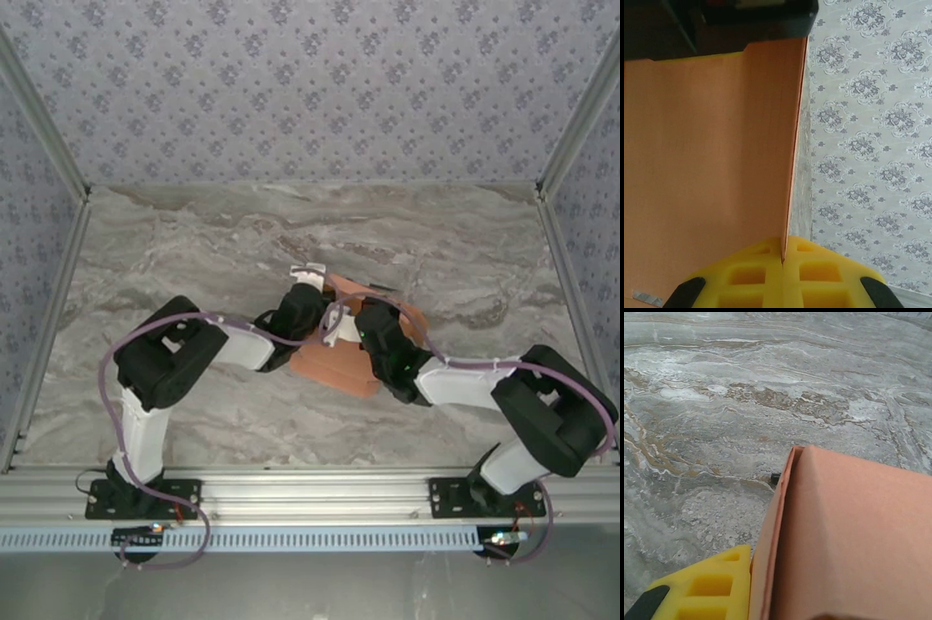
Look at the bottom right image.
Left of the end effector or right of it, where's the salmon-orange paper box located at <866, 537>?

Right.

